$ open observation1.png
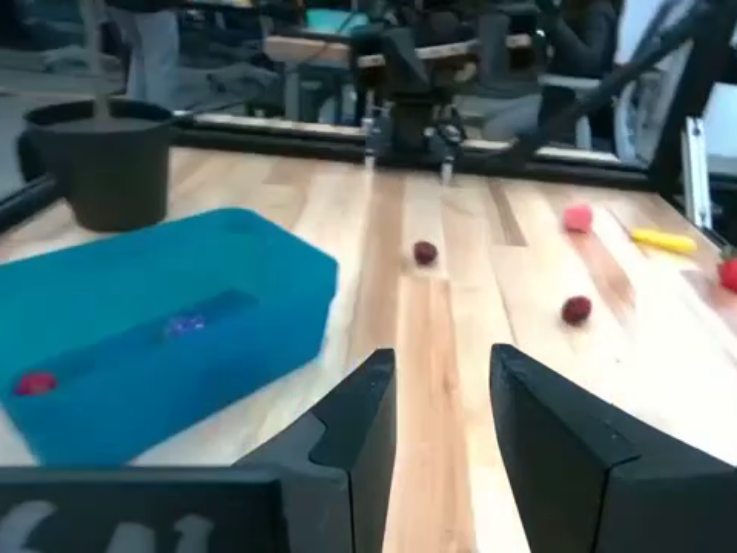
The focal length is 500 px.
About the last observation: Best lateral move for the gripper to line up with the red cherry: left.
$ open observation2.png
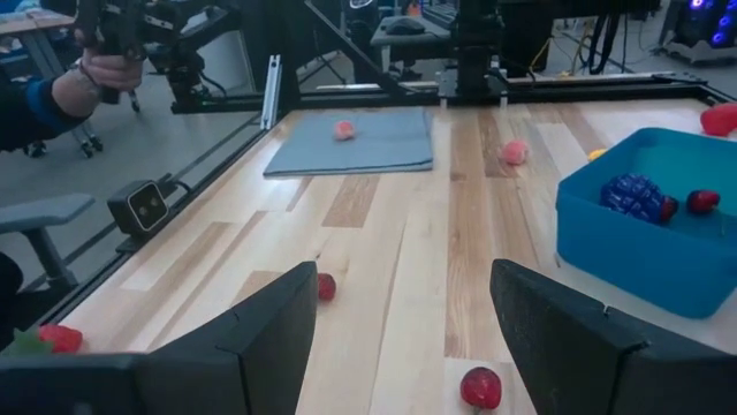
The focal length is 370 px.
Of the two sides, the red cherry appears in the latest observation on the right.
